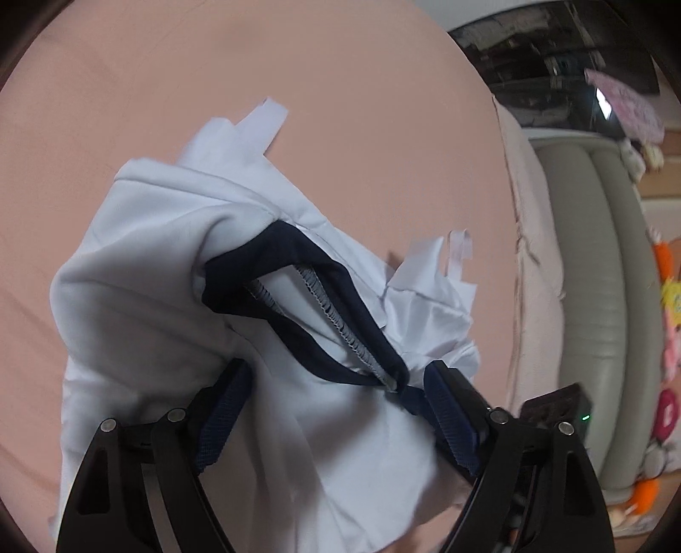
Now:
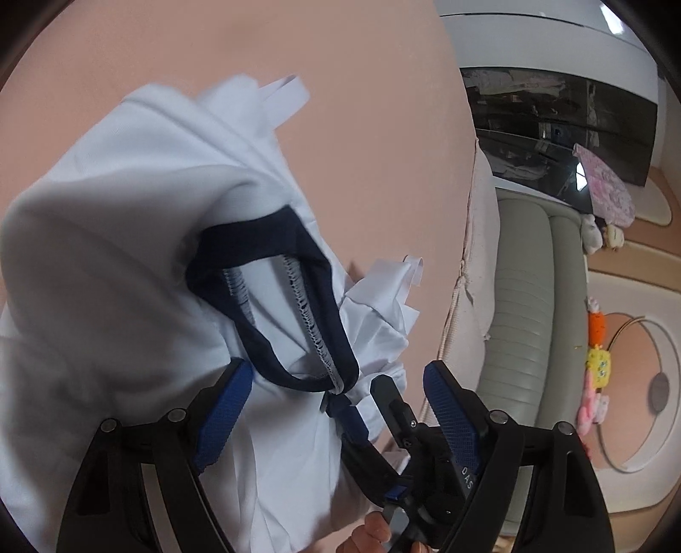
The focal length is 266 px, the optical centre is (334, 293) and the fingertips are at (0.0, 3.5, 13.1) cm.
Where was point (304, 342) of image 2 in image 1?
[341, 343]
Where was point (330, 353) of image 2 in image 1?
[369, 351]
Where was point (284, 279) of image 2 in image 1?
[302, 287]
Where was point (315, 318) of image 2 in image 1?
[344, 319]
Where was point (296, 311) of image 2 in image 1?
[323, 315]
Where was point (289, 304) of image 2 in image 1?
[315, 310]
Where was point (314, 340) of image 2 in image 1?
[347, 342]
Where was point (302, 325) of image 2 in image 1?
[332, 328]
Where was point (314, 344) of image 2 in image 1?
[349, 345]
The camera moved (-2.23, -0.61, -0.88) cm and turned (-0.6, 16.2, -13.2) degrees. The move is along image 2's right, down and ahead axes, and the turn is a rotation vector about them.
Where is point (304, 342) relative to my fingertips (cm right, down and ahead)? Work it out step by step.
Same point in image 1: (341, 343)
Lens distortion: small
With the camera's turn undone = (341, 343) rotated by (0.6, -16.2, 13.2) degrees = (253, 333)
Disparity in x = 253 − 304 = -51 px
Pixels from centre = 253 − 334 = -81 px
Depth = (focal length × move right − pixels from centre × move ahead) ÷ disparity = (266 × (-2.23) − (-81) × (-0.88)) ÷ (-51) = (-593.18 − 71.28) ÷ (-51) = -664.46 ÷ (-51) = 13.0 cm
Right of the camera = (x − centre x) × depth ÷ focal length = (304 − 334) × 13.0 ÷ 266 = -1.5 cm
Down from the camera = (y − centre y) × depth ÷ focal length = (342 − 293) × 13.0 ÷ 266 = 2.4 cm
Offset = (right, down, depth) − fingertips = (-1.5, 2.4, 13.0) − (0.0, 3.5, 13.1) = (-1.5, -1.1, -0.1) cm
Would the fingertips close on that exact spot? maybe
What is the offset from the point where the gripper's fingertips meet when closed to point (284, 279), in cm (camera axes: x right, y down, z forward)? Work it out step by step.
Same point in image 1: (302, 287)
Lens distortion: small
With the camera's turn undone = (302, 287) rotated by (0.6, -16.2, 13.2) degrees = (224, 267)
Disparity in x = 224 − 284 = -60 px
Pixels from centre = 224 − 334 = -110 px
Depth = (focal length × move right − pixels from centre × move ahead) ÷ disparity = (266 × (-2.23) − (-110) × (-0.88)) ÷ (-60) = (-593.18 − 96.8) ÷ (-60) = -689.98 ÷ (-60) = 11.5 cm
Right of the camera = (x − centre x) × depth ÷ focal length = (284 − 334) × 11.5 ÷ 266 = -2.2 cm
Down from the camera = (y − centre y) × depth ÷ focal length = (279 − 293) × 11.5 ÷ 266 = -0.6 cm
Offset = (right, down, depth) − fingertips = (-2.2, -0.6, 11.5) − (0.0, 3.5, 13.1) = (-2.2, -4.1, -1.6) cm
Would the fingertips close on that exact spot? no
